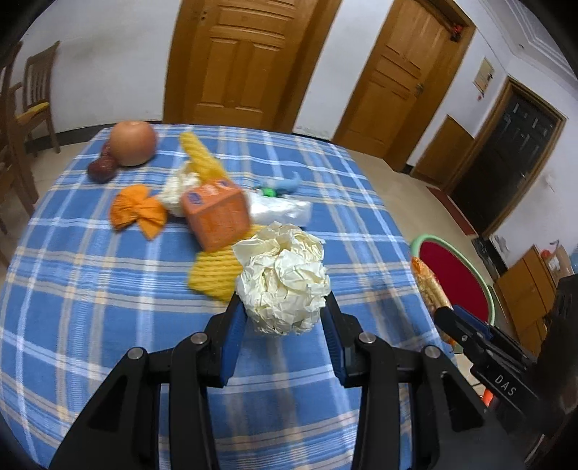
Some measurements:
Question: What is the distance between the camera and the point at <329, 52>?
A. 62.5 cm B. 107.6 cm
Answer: B

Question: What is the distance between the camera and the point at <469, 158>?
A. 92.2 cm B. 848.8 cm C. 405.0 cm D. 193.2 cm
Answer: D

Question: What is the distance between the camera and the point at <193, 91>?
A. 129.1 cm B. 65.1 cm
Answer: A

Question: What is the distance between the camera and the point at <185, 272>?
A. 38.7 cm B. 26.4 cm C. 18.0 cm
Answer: C

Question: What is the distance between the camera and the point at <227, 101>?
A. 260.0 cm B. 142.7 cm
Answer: B

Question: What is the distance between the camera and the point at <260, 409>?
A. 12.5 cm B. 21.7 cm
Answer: A

